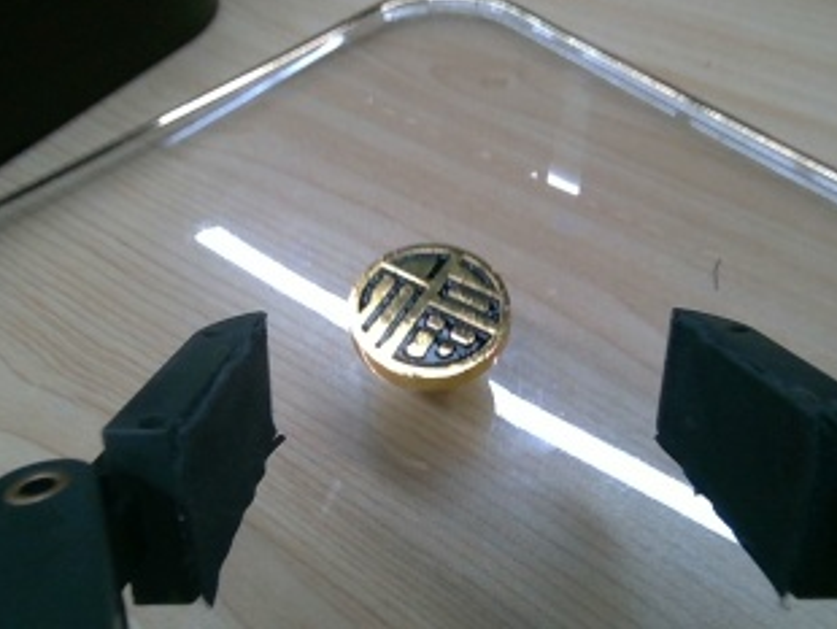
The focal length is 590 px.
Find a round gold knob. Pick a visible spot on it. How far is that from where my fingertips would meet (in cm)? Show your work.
Where the fingertips would meet: pixel (461, 339), depth ≈ 11.2 cm
Round gold knob: pixel (430, 301), depth ≈ 11.9 cm
Forward = object depth − fingertip depth = 11.9 − 11.2 = 0.7 cm
Right of the fingertips ≈ -0.6 cm
Down from the fingertips ≈ -0.7 cm
Distance = √(forward² + right² + down²) = √(0.7² + (-0.6)² + (-0.7)²) = 1.2 cm
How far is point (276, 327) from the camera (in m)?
0.151
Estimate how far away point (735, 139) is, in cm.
18.5
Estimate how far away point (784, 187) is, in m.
0.173
